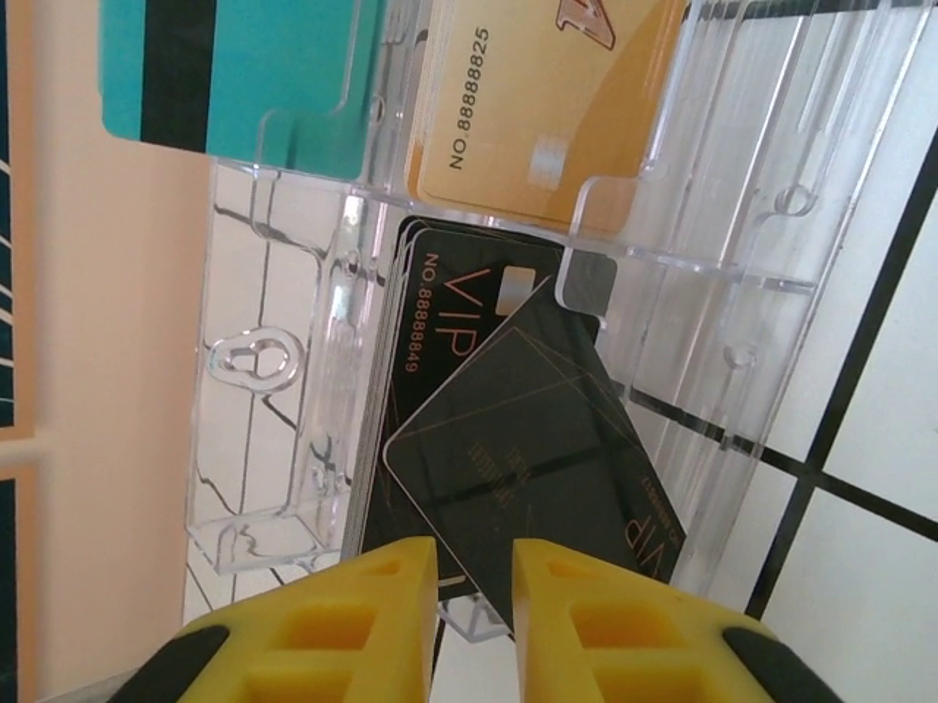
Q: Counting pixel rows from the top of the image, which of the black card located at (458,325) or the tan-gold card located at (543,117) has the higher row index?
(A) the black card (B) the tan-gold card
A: A
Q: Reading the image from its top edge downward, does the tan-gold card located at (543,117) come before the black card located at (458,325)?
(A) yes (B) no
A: A
